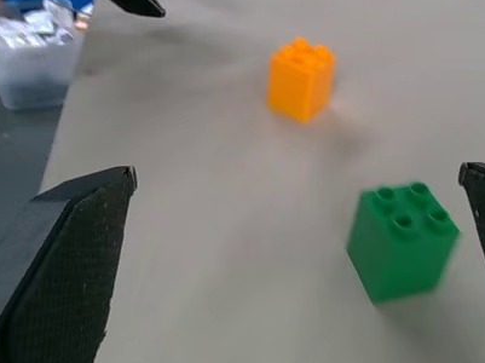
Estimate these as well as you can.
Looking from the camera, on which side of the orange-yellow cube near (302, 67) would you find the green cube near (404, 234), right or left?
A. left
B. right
B.
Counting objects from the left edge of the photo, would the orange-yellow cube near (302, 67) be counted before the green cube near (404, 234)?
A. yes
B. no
A.
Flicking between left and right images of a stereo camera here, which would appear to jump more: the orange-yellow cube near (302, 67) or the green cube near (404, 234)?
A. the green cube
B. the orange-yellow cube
A.
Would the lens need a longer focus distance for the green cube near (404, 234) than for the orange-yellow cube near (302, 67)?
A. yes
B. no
B.
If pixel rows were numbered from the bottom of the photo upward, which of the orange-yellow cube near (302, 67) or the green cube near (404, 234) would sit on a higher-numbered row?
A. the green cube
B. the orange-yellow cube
B.
